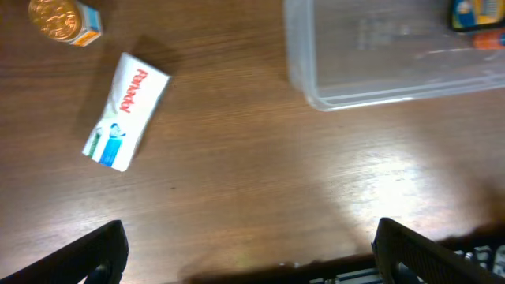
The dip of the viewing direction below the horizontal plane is 73 degrees.
